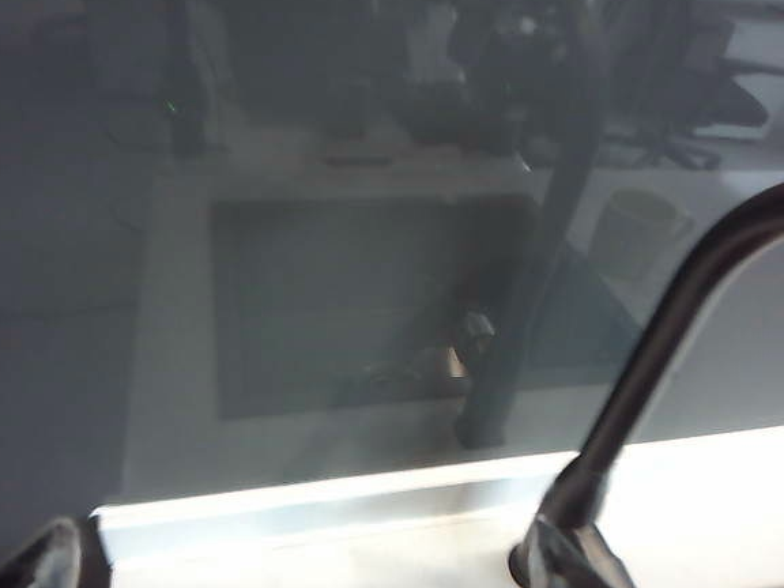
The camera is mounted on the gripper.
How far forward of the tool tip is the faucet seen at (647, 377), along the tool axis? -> About 8.4 in along the axis.
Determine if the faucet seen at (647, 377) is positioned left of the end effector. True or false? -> false
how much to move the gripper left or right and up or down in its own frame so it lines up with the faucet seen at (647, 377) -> It's 6.5 in to the right and 4.9 in down.
